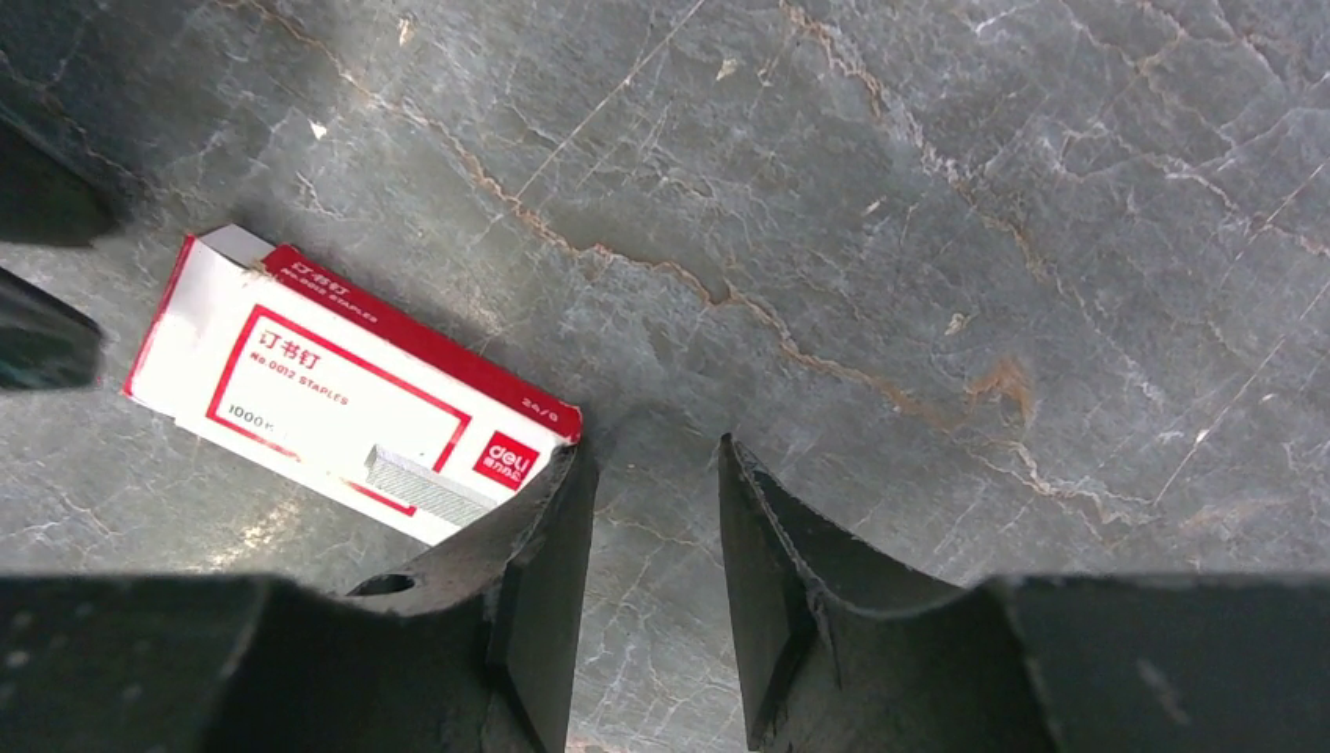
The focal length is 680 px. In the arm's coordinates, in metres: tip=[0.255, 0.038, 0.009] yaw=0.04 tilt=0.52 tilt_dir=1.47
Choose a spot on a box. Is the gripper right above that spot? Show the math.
Box: at (289, 367)
Spot straight below the gripper: (653, 446)
Error right in the image ≈ -0.069 m
Error up in the image ≈ 0.027 m
Image right, in the arm's axes = (cos(yaw), sin(yaw)) = (cos(0.04), sin(0.04)) = (0.999, 0.040)
Image up, in the arm's axes = (-sin(yaw), cos(yaw)) = (-0.040, 0.999)
Move = error right * image right + error up * image up = -0.069 * (0.999, 0.040) + 0.027 * (-0.040, 0.999) = (-0.070, 0.024) m
New position = tip + move = (0.255, 0.038) + (-0.070, 0.024) = (0.185, 0.062) m
Distance to move = sqrt((-0.070)^2 + 0.024^2) = 0.074 m
Lined up (within 0.02 m)? 0.074 >= 0.02, so no
